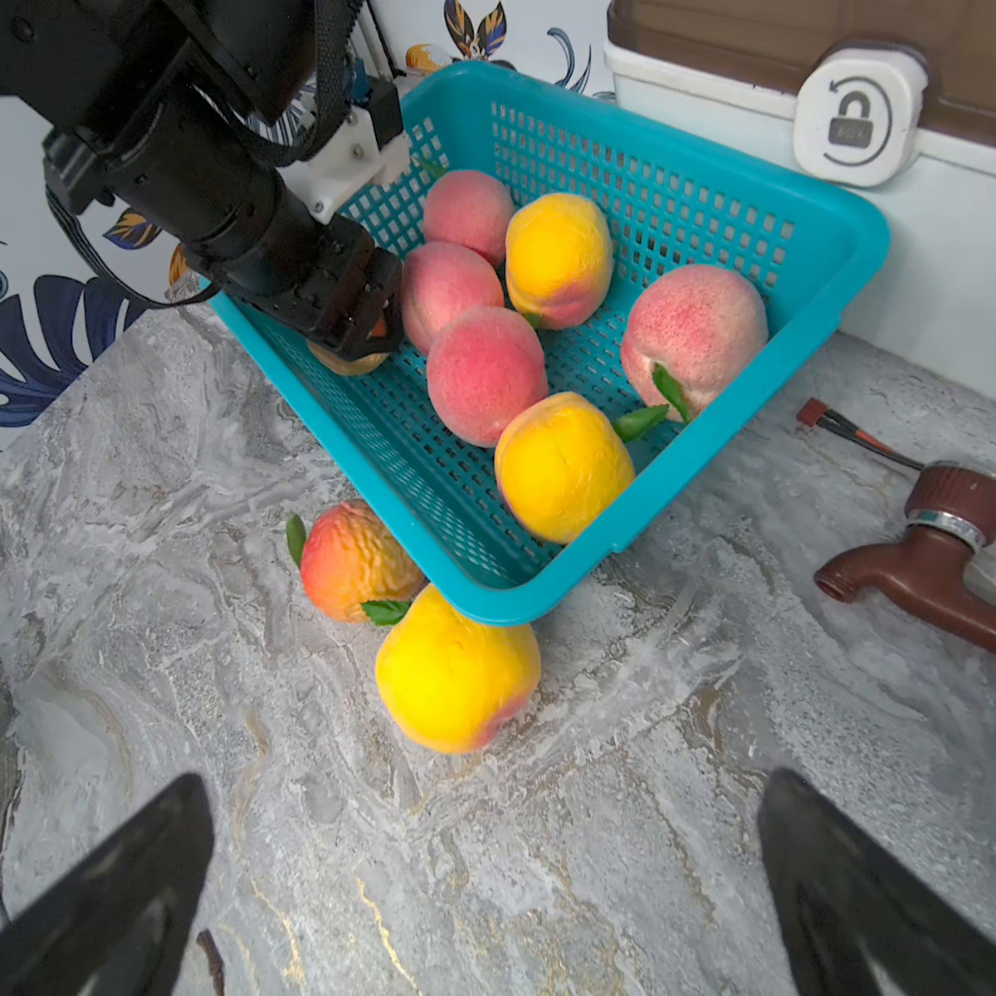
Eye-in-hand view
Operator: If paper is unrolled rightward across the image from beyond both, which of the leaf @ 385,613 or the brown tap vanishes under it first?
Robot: the leaf
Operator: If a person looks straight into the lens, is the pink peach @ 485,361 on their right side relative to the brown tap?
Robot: yes
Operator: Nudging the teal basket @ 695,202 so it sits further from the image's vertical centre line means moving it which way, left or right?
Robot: right
